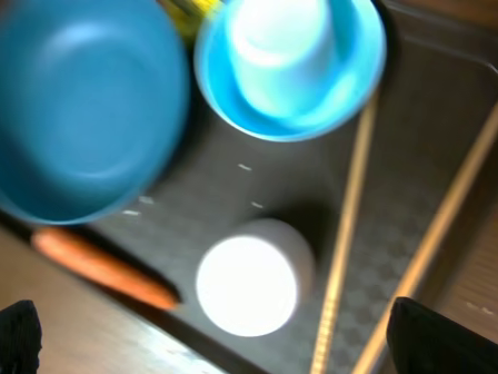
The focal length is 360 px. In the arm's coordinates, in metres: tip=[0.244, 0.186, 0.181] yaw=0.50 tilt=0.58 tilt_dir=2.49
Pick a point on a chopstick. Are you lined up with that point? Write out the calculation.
Chopstick: at (451, 202)
Where the gripper would land: (257, 281)
Error right in the image ≈ 0.124 m
Error up in the image ≈ 0.050 m
Image right, in the arm's axes = (cos(yaw), sin(yaw)) = (cos(0.50), sin(0.50)) = (0.878, 0.479)
Image up, in the arm's axes = (-sin(yaw), cos(yaw)) = (-0.479, 0.878)
Move = error right × image right + error up × image up = 0.124 × (0.878, 0.479) + 0.050 × (-0.479, 0.878) = (0.085, 0.103) m
New position = tip + move = (0.244, 0.186) + (0.085, 0.103) = (0.329, 0.289) m
Length of the move = √(0.085² + 0.103²) = 0.134 m
Lined up (within 0.02 m)? 0.134 ≥ 0.02, so no
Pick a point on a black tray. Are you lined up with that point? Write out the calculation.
Black tray: at (229, 184)
Where the gripper would land: (257, 281)
Error right in the image ≈ -0.032 m
Error up in the image ≈ 0.067 m
Image right, in the arm's axes = (cos(yaw), sin(yaw)) = (cos(0.50), sin(0.50)) = (0.878, 0.479)
Image up, in the arm's axes = (-sin(yaw), cos(yaw)) = (-0.479, 0.878)
Move = error right × image right + error up × image up = -0.032 × (0.878, 0.479) + 0.067 × (-0.479, 0.878) = (-0.060, 0.043) m
New position = tip + move = (0.244, 0.186) + (-0.060, 0.043) = (0.184, 0.229) m
Length of the move = √((-0.060)² + 0.043²) = 0.074 m
Lined up (within 0.02 m)? 0.074 ≥ 0.02, so no
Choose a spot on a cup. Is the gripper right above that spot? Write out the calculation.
Cup: at (279, 33)
Where the gripper would land: (257, 281)
Error right in the image ≈ 0.014 m
Error up in the image ≈ 0.137 m
Image right, in the arm's axes = (cos(yaw), sin(yaw)) = (cos(0.50), sin(0.50)) = (0.878, 0.479)
Image up, in the arm's axes = (-sin(yaw), cos(yaw)) = (-0.479, 0.878)
Move = error right × image right + error up × image up = 0.014 × (0.878, 0.479) + 0.137 × (-0.479, 0.878) = (-0.053, 0.127) m
New position = tip + move = (0.244, 0.186) + (-0.053, 0.127) = (0.191, 0.313) m
Length of the move = √((-0.053)² + 0.127²) = 0.138 m
Lined up (within 0.02 m)? 0.138 ≥ 0.02, so no
